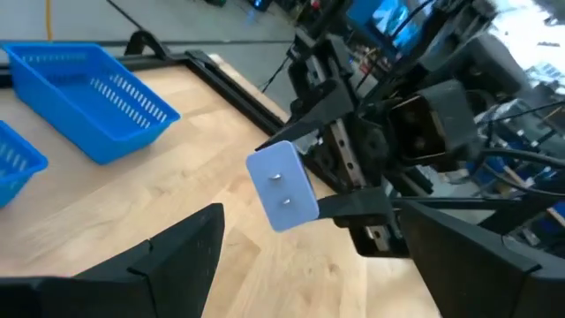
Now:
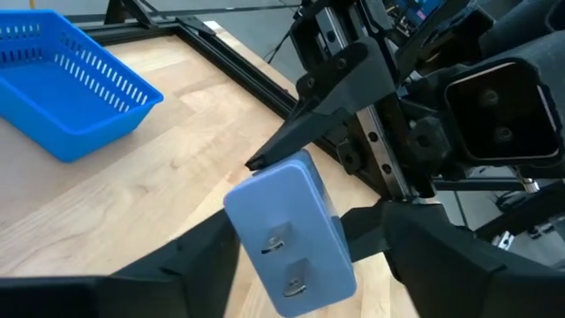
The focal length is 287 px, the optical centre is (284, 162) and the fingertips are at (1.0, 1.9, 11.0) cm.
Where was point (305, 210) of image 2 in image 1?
[291, 168]
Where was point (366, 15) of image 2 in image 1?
[337, 63]
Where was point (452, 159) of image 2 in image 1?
[392, 159]
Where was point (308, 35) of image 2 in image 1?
[300, 73]
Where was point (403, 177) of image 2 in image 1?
[361, 172]
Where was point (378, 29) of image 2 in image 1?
[344, 72]
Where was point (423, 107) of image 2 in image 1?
[373, 123]
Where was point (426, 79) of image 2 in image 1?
[376, 105]
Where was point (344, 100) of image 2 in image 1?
[320, 115]
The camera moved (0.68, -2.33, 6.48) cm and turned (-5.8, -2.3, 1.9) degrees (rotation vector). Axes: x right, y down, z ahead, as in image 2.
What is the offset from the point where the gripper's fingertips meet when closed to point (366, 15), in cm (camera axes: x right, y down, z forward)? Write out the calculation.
Same point in image 1: (337, 63)
Lens distortion: small, but there's too little parallax to triangulate reliably
Estimated depth ≈ 14.6 cm
Right of the camera = (x - centre x) * depth / focal length = (366 - 284) * 14.6 / 287 = 4.2 cm
Down from the camera = (y - centre y) * depth / focal length = (15 - 162) * 14.6 / 287 = -7.5 cm
From the fingertips = (right, down, depth) - fingertips = (4.2, -7.5, 14.6) - (1.0, 1.9, 11.0) = (3.2, -9.4, 3.6) cm
Between the fingers? no
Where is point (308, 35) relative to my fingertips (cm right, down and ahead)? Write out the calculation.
Same point in image 1: (300, 73)
Lens distortion: small
Without the rotation = (300, 73) rotated by (5.8, 2.3, -1.9) degrees = (309, 39)
Parallax in y = 39 - 35 = 4 px, too small to triangulate
Estimated depth ≈ 17.3 cm
Right of the camera = (x - centre x) * depth / focal length = (308 - 284) * 17.3 / 287 = 1.4 cm
Down from the camera = (y - centre y) * depth / focal length = (35 - 162) * 17.3 / 287 = -7.7 cm
From the fingertips = (right, down, depth) - fingertips = (1.4, -7.7, 17.3) - (1.0, 1.9, 11.0) = (0.4, -9.6, 6.3) cm
Between the fingers? no
